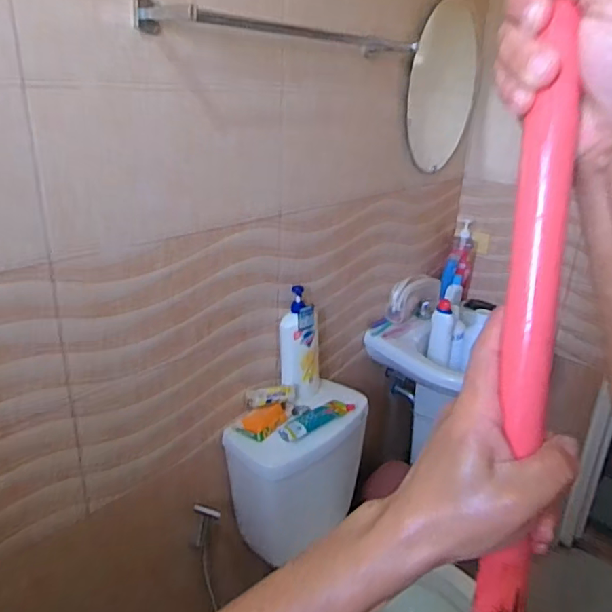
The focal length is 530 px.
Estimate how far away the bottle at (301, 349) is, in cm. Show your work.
Endpoints: (297, 284), (300, 401)
True size ≈ 27.7 cm
Size in the image = √((300 - 297)² + (401 - 284)²) = 117 px
Distance = focal length · true size / size in the image = 530 · 27.7 / 117 = 125.5 cm
